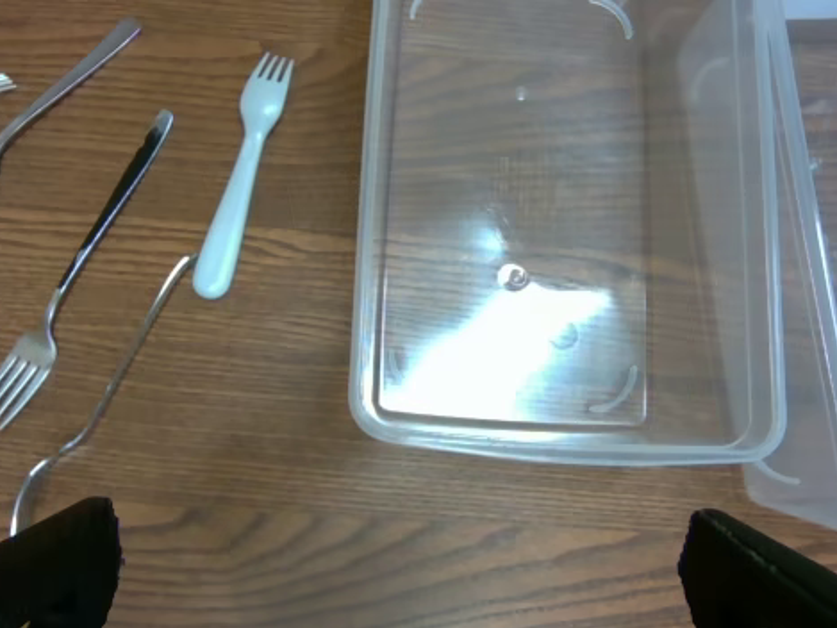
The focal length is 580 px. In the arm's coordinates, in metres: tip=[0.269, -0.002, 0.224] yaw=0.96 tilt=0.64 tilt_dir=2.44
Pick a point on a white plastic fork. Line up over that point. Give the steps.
White plastic fork: pixel (265, 91)
Where the gripper would land: (372, 457)
Error right in the picture ≈ -0.070 m
Error up in the picture ≈ 0.217 m
Picture right, in the arm's axes = (cos(yaw), sin(yaw)) = (cos(0.96), sin(0.96)) = (0.574, 0.819)
Picture up, in the arm's axes = (-sin(yaw), cos(yaw)) = (-0.819, 0.574)
Move = error right × picture right + error up × picture up = -0.070 × (0.574, 0.819) + 0.217 × (-0.819, 0.574) = (-0.218, 0.067) m
New position = tip + move = (0.269, -0.002) + (-0.218, 0.067) = (0.051, 0.065) m
Distance to move = √((-0.218)² + 0.067²) = 0.228 m
Lined up before the move (within 0.02 m)? 0.228 ≥ 0.02, so no
